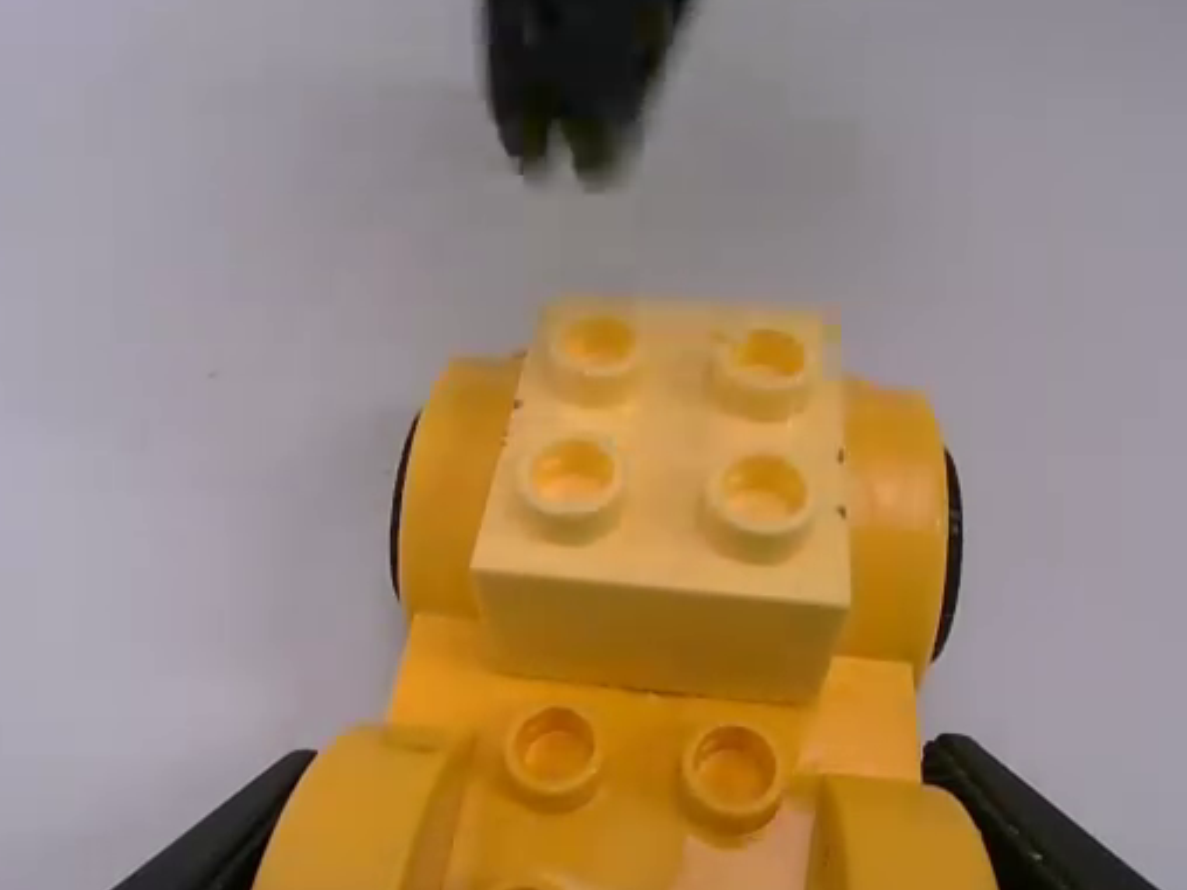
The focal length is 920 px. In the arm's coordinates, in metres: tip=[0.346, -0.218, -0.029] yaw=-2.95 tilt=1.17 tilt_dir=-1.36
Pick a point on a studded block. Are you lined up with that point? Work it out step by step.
Studded block: at (660, 629)
Spot straight below the gripper: (622, 795)
Gap right in the picture ≈ 0.004 m
Gap up in the picture ≈ 0.006 m
Picture right, in the arm's axes = (cos(yaw), sin(yaw)) = (cos(-2.95), sin(-2.95)) = (-0.982, -0.190)
Picture up, in the arm's axes = (-sin(yaw), cos(yaw)) = (0.190, -0.982)
Move = gap right × picture right + gap up × picture up = 0.004 × (-0.982, -0.190) + 0.006 × (0.190, -0.982) = (-0.003, -0.007) m
New position = tip + move = (0.346, -0.218) + (-0.003, -0.007) = (0.343, -0.225) m
Length of the move = √((-0.003)² + (-0.007)²) = 0.008 m
Lined up (within 0.02 m)? 0.008 < 0.02, so yes
